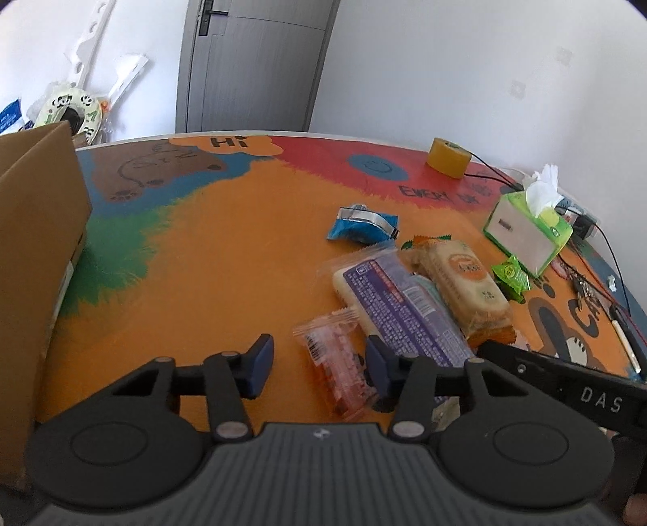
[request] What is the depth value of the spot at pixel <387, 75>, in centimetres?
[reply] about 111.3cm
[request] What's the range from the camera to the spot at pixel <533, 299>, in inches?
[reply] about 10.6in
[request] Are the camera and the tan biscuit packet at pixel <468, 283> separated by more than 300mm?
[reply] no
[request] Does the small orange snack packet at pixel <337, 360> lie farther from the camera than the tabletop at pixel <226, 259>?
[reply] no
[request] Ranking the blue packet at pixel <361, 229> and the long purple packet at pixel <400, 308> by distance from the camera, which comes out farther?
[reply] the blue packet
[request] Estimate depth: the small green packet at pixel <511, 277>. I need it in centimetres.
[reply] about 24.7cm
